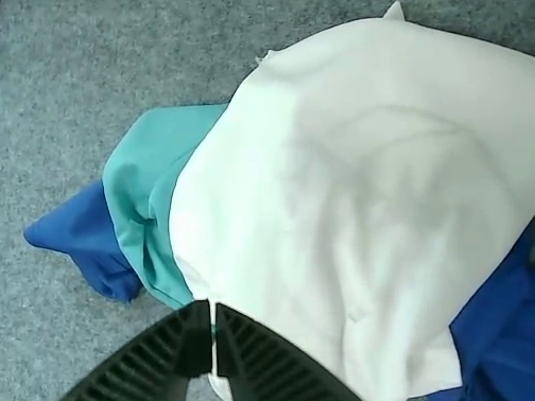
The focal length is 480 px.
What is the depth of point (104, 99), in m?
0.367
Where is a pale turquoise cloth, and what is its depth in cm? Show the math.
Pixel: (141, 171)
Opposite edges: (140, 277), (170, 108)
Size in pixels = √((170 - 140)² + (277 - 108)²) = 172 px
Physical size ≈ 10.9 cm
Distance = focal length × physical size / size in pixels = 480 × 10.9 / 172 = 30.4 cm
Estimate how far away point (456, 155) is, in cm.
23.2
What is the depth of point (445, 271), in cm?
23.3
